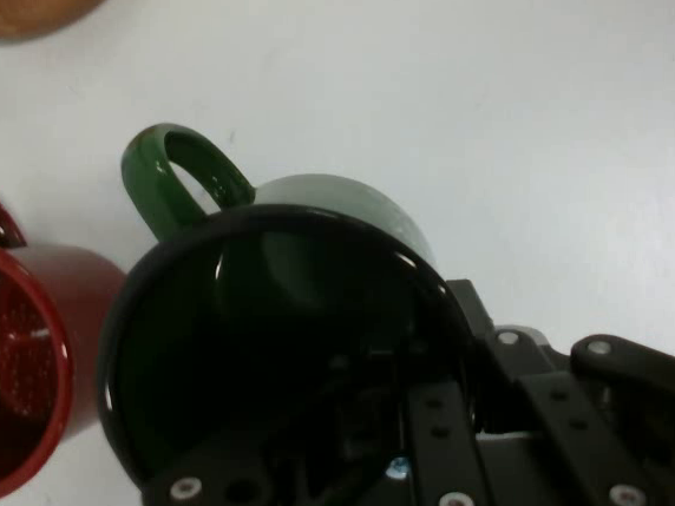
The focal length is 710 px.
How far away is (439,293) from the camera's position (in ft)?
0.516

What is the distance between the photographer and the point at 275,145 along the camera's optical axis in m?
0.318

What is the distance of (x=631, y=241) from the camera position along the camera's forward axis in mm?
300

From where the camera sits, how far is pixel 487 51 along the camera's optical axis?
308mm

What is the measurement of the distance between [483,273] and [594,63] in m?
0.100

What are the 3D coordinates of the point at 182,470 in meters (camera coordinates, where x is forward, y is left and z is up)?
(0.115, 0.025, -0.035)

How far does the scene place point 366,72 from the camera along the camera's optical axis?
31.4cm

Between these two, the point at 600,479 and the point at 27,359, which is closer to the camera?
the point at 600,479

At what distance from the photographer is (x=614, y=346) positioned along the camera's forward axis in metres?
0.149

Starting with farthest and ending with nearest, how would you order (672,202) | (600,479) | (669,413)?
(672,202) → (669,413) → (600,479)

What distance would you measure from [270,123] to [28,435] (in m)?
0.173

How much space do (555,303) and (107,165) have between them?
20.8cm

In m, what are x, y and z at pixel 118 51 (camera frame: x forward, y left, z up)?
(0.328, 0.101, 0.093)

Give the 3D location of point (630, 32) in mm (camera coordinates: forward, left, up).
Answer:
(301, -122, 92)

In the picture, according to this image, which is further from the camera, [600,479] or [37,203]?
[37,203]

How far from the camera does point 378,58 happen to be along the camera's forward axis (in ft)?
1.029

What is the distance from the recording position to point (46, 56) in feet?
1.089

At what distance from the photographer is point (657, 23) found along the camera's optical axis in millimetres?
300

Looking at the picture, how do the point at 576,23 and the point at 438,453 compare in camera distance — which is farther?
the point at 576,23

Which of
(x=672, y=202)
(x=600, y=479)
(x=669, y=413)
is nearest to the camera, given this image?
(x=600, y=479)

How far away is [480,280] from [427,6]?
12.1cm

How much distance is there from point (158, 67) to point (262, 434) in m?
0.243

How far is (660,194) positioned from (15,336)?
28.7 centimetres
